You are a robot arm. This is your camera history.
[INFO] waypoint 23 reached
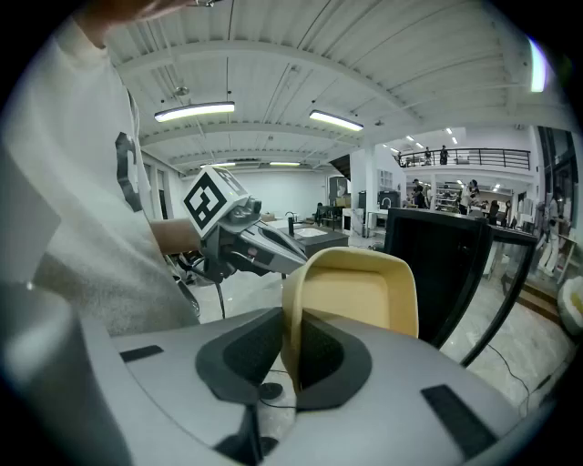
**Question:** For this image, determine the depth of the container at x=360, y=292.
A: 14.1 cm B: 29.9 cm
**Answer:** A: 14.1 cm

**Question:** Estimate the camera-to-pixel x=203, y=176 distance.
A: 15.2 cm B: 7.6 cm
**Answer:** A: 15.2 cm

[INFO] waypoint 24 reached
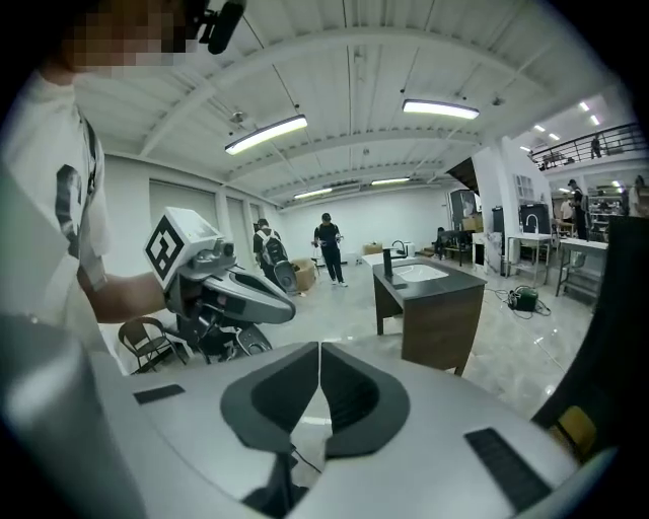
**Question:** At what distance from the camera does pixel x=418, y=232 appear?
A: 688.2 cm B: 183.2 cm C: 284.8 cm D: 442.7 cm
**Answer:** D: 442.7 cm

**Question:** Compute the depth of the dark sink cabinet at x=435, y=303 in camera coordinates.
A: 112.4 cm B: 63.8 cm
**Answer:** B: 63.8 cm

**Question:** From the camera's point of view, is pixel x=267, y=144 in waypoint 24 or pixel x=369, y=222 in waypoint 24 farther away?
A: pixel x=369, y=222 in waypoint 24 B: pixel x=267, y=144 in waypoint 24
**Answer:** A: pixel x=369, y=222 in waypoint 24

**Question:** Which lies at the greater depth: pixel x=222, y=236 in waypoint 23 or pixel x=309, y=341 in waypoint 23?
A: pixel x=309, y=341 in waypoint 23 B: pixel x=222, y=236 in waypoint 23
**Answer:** B: pixel x=222, y=236 in waypoint 23

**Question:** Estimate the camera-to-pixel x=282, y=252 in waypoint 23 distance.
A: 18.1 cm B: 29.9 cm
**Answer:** A: 18.1 cm

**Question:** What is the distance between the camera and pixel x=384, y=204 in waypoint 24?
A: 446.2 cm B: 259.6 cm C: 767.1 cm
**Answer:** A: 446.2 cm

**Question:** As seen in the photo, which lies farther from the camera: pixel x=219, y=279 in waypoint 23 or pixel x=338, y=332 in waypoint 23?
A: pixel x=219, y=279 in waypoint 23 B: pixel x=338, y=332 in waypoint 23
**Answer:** A: pixel x=219, y=279 in waypoint 23

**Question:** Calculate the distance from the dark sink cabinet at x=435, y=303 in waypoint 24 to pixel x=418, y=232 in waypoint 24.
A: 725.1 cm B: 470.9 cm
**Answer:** B: 470.9 cm

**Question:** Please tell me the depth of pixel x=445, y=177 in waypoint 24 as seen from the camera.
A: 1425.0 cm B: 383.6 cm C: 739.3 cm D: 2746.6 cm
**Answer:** B: 383.6 cm

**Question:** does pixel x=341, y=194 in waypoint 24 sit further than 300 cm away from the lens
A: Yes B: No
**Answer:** A: Yes

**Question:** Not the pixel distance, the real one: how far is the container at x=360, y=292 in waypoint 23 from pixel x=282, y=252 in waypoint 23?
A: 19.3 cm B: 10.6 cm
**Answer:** B: 10.6 cm

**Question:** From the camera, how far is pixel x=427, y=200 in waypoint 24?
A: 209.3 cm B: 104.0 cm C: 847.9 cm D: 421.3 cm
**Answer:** D: 421.3 cm

